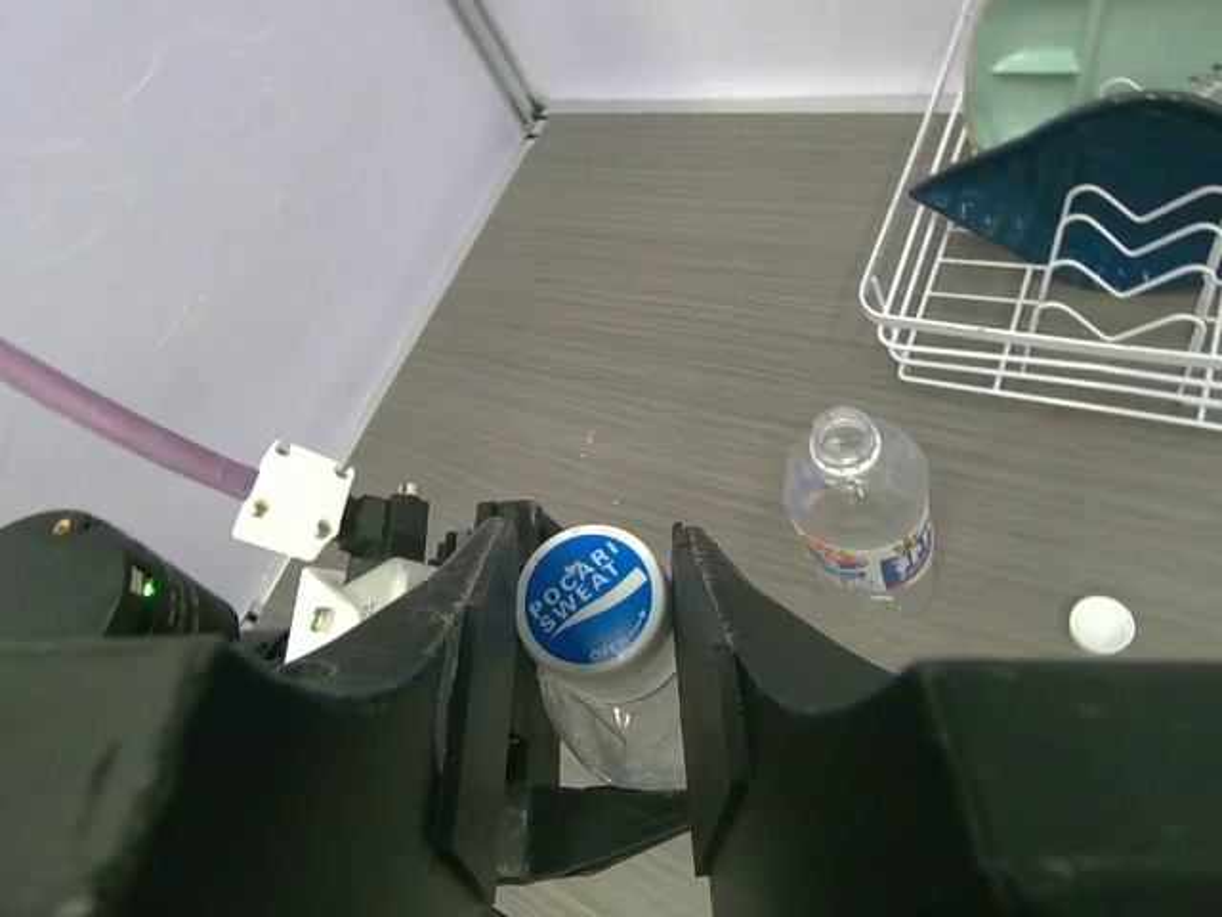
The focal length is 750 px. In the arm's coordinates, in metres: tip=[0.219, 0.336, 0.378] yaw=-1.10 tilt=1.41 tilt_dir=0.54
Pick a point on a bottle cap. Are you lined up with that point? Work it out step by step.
Bottle cap: at (592, 587)
Spot straight below the gripper: (599, 547)
Error right in the image ≈ 0.004 m
Error up in the image ≈ -0.013 m
Image right, in the arm's axes = (cos(yaw), sin(yaw)) = (cos(-1.10), sin(-1.10)) = (0.454, -0.891)
Image up, in the arm's axes = (-sin(yaw), cos(yaw)) = (0.891, 0.454)
Move = error right × image right + error up × image up = 0.004 × (0.454, -0.891) + (-0.013) × (0.891, 0.454) = (-0.010, -0.009) m
Goal = tip + move = (0.219, 0.336) + (-0.010, -0.009) = (0.209, 0.327) m
Distance to move = √((-0.010)² + (-0.009)²) = 0.013 m
Lined up (within 0.02 m)? 0.013 < 0.02, so yes
